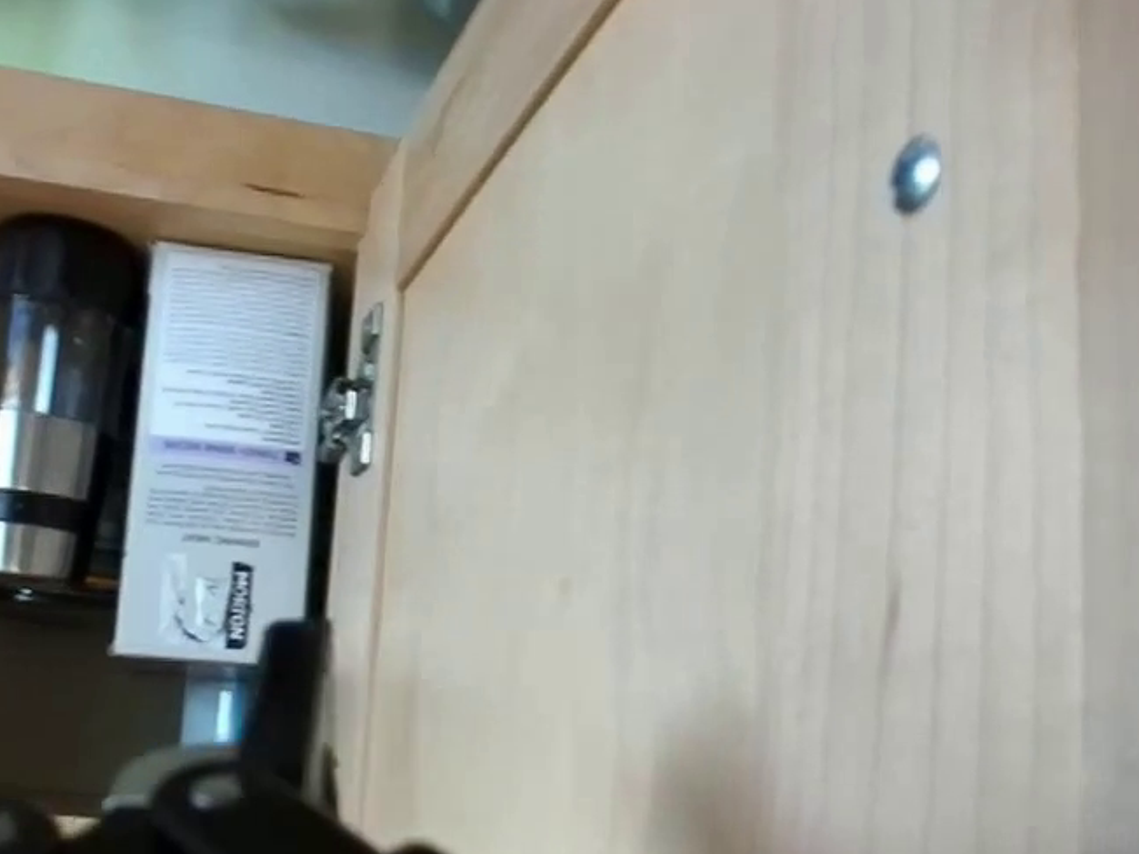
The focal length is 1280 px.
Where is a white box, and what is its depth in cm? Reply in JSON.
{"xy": [216, 562], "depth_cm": 48.9}
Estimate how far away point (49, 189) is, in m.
0.47
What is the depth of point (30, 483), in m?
0.48
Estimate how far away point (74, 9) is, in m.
0.79
